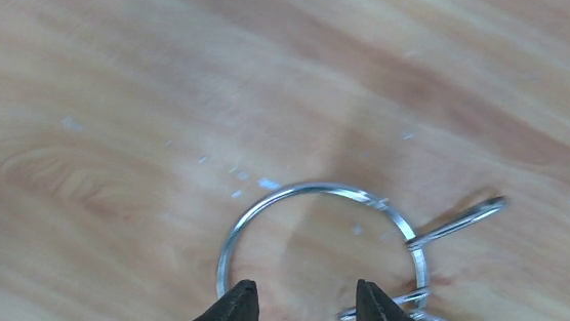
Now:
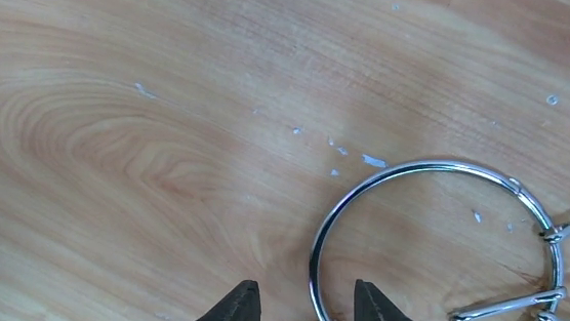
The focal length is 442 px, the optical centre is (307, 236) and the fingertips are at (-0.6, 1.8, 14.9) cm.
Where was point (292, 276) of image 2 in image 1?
[204, 284]
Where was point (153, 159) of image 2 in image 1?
[80, 183]
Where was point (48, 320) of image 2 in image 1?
out of view
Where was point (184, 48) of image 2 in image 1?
[105, 90]
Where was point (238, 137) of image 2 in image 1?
[154, 164]
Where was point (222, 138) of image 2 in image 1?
[141, 165]
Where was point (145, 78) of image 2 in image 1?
[72, 114]
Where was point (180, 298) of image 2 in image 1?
[107, 308]
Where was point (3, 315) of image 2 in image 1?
out of view
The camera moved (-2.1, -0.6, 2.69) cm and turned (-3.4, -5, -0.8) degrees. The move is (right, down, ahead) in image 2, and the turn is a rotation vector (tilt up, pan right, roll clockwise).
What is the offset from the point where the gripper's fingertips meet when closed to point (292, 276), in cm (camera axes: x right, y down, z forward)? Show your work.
Same point in image 1: (204, 284)
Lens distortion: small
With the camera's turn undone = (204, 284) rotated by (3.4, 5, 0.8) degrees = (244, 256)
Shift in x = 244 - 292 = -48 px
Pixels from centre = 244 - 307 = -63 px
Depth = (focal length × move right - pixels from centre × move ahead) / shift = (442 × (-2.1) - (-63) × 2.69) / (-48) = (-928.2 - (-169.47)) / (-48) = -758.73 / (-48) = 15.8 cm
Right of the camera = (x - centre x) × depth / focal length = (292 - 307) × 15.8 / 442 = -0.5 cm
Down from the camera = (y - centre y) × depth / focal length = (276 - 236) × 15.8 / 442 = 1.4 cm
From the fingertips = (right, down, depth) - fingertips = (-0.5, 1.4, 15.8) - (-0.6, 1.8, 14.9) = (0.1, -0.4, 0.9) cm
Between the fingers? maybe
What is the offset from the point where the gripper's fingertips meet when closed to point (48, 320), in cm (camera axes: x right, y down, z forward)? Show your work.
Same point in image 1: out of view, so can't triangulate
Estimated depth ≈ 18.7 cm
Right of the camera = (x - centre x) × depth / focal length = (48 - 307) × 18.7 / 442 = -11.0 cm
Down from the camera = (y - centre y) × depth / focal length = (320 - 236) × 18.7 / 442 = 3.6 cm
From the fingertips = (right, down, depth) - fingertips = (-11.0, 3.6, 18.7) - (-0.6, 1.8, 14.9) = (-10.4, 1.8, 3.8) cm
Between the fingers? no
